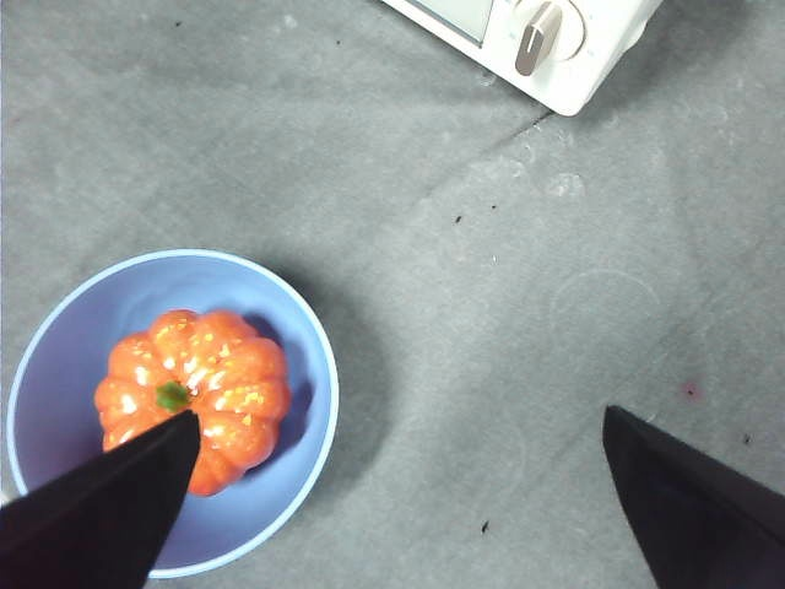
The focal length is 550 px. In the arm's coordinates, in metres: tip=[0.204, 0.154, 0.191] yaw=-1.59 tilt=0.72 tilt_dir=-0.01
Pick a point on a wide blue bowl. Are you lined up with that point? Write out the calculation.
Wide blue bowl: at (53, 430)
Where the gripper would land if it went straight down: (404, 463)
Error right in the image ≈ -0.153 m
Error up in the image ≈ 0.011 m
Image right, in the arm's axes = (cos(yaw), sin(yaw)) = (cos(-1.59), sin(-1.59)) = (-0.019, -1.000)
Image up, in the arm's axes = (-sin(yaw), cos(yaw)) = (1.000, -0.019)
Move = error right · image right + error up · image up = -0.153 · (-0.019, -1.000) + 0.011 · (1.000, -0.019) = (0.014, 0.153) m
Target = tip + move = (0.204, 0.154) + (0.014, 0.153) = (0.218, 0.307) m
Distance to move = √(0.014² + 0.153²) = 0.154 m
Lined up (within 0.02 m)? 0.154 ≥ 0.02, so no
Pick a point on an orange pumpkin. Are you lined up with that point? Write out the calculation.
Orange pumpkin: at (209, 365)
Where the gripper would land if it went straight down: (404, 463)
Error right in the image ≈ -0.084 m
Error up in the image ≈ 0.036 m
Image right, in the arm's axes = (cos(yaw), sin(yaw)) = (cos(-1.59), sin(-1.59)) = (-0.019, -1.000)
Image up, in the arm's axes = (-sin(yaw), cos(yaw)) = (1.000, -0.019)
Move = error right · image right + error up · image up = -0.084 · (-0.019, -1.000) + 0.036 · (1.000, -0.019) = (0.038, 0.083) m
Target = tip + move = (0.204, 0.154) + (0.038, 0.083) = (0.242, 0.237) m
Distance to move = √(0.038² + 0.083²) = 0.091 m
Lined up (within 0.02 m)? 0.091 ≥ 0.02, so no
